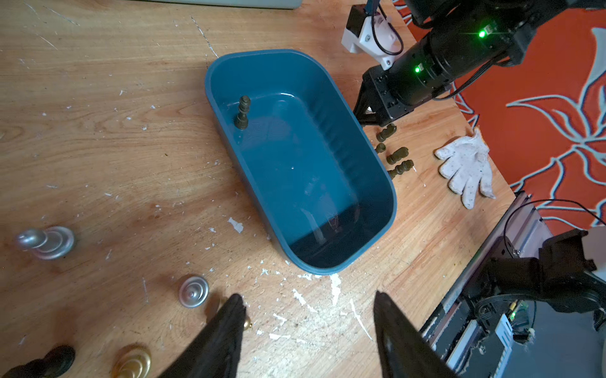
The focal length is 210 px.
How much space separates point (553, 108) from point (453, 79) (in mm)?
478

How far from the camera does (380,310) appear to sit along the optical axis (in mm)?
89

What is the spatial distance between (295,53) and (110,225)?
10.56 inches

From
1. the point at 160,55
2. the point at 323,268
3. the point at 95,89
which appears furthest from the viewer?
the point at 160,55

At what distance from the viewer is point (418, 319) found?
29.6 cm

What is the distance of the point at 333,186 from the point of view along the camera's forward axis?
308mm

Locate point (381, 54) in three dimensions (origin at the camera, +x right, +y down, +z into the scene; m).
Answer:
(0.099, -0.158, 0.279)

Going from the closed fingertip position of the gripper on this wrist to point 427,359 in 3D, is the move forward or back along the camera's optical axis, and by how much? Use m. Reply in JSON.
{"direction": "back", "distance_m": 0.035}

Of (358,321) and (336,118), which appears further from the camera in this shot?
(336,118)

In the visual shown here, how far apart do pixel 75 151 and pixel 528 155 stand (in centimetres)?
85.5

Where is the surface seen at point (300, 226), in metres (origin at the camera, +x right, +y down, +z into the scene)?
(-0.008, 0.051, 0.268)

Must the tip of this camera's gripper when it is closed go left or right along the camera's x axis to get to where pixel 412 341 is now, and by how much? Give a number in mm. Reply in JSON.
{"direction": "right", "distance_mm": 33}

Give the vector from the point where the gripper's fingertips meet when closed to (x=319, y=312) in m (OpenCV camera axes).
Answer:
(0.016, 0.090, 0.150)

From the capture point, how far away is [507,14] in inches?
6.94

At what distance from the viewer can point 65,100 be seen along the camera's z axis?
21.2cm

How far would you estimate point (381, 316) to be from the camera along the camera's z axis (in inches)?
3.43

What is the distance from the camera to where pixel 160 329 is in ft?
0.609

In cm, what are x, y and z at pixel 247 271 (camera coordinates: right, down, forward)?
(-6.3, 9.0, 22.9)

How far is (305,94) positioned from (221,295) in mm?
270

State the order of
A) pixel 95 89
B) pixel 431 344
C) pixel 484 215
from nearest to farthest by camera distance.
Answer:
pixel 95 89 < pixel 431 344 < pixel 484 215

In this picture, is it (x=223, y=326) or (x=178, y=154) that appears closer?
(x=223, y=326)

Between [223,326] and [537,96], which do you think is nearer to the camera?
[223,326]

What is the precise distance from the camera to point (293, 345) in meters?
0.224

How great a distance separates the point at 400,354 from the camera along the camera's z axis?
0.071m

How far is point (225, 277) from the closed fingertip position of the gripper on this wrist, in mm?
154

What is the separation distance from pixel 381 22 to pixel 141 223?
1.167 feet

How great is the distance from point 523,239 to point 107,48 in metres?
0.799
